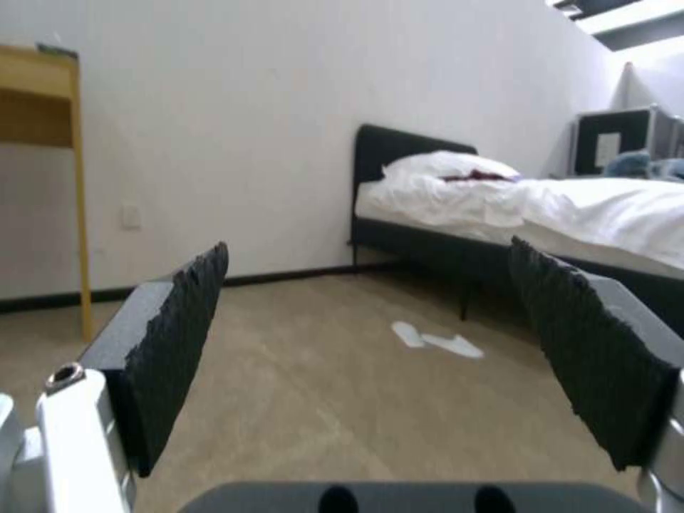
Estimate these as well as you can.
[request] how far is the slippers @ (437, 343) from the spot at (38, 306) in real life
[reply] 184 cm.
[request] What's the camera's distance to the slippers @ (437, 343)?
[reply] 154 cm.
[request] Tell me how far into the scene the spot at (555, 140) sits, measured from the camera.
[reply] 415 cm.
